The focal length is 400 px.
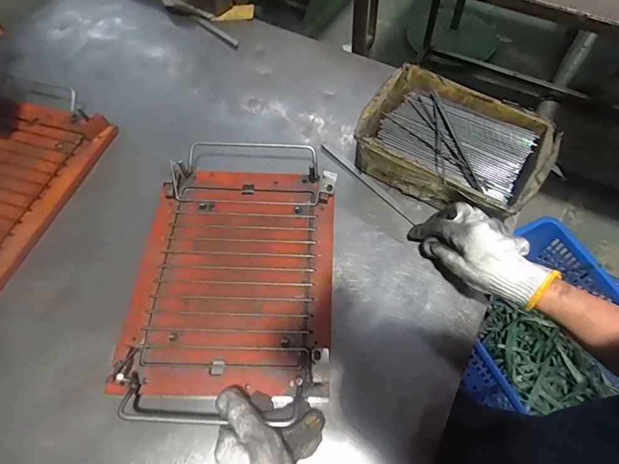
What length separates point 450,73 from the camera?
5.493 ft

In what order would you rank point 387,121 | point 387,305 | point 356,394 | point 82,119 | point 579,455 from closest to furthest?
point 579,455, point 356,394, point 387,305, point 387,121, point 82,119

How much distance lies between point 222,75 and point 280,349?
0.506 meters

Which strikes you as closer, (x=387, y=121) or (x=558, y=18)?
(x=387, y=121)

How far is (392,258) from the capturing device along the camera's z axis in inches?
20.92

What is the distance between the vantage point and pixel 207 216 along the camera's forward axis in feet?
1.822

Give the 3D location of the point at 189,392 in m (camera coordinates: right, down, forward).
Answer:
(-0.131, 0.178, 0.450)

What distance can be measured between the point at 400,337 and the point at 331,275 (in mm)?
116

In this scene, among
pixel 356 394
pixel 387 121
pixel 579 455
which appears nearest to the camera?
pixel 579 455

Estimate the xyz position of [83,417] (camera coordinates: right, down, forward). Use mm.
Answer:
(-235, 195, 437)

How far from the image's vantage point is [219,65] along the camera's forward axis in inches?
29.00

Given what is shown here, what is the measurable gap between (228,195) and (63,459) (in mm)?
347

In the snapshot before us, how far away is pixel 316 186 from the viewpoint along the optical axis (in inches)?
22.48

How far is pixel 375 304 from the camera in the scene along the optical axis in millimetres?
499

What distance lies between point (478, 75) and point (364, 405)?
1578mm

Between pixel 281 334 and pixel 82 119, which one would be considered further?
pixel 82 119

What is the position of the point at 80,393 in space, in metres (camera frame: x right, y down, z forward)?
(-0.245, 0.175, 0.448)

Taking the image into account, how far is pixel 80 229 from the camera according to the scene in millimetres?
551

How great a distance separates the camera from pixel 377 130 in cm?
56.8

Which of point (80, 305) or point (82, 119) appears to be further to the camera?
point (82, 119)

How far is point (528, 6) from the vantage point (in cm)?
65.4

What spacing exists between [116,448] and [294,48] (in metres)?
0.679

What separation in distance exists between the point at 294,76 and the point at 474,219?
1.439ft
